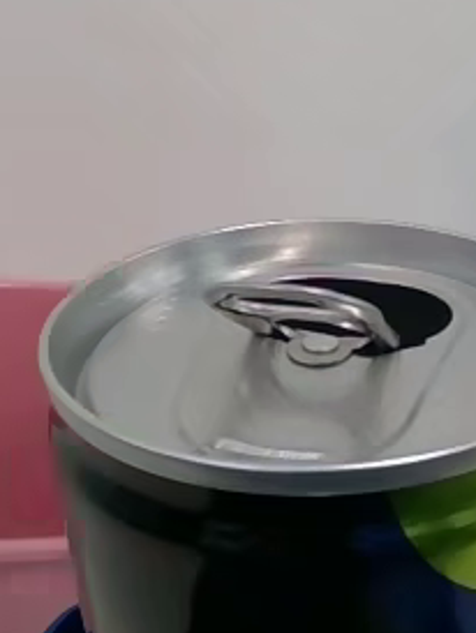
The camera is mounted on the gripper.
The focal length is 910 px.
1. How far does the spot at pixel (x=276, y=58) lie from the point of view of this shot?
Depth: 14 in.
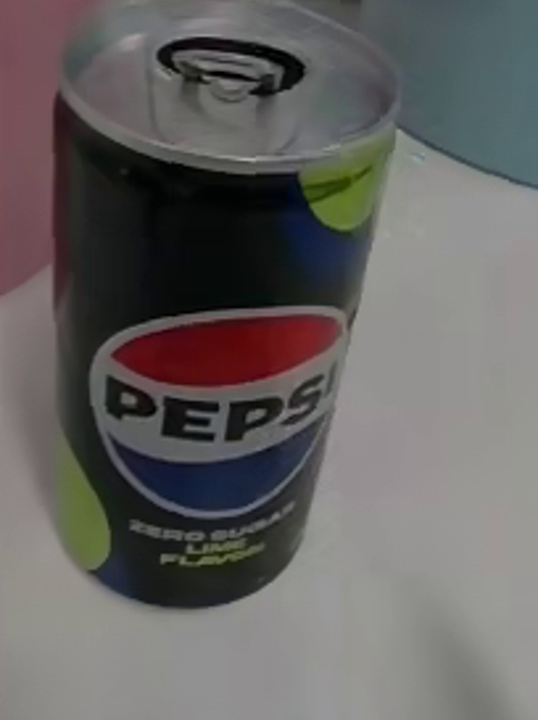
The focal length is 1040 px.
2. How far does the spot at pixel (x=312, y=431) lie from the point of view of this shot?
Depth: 7 in.
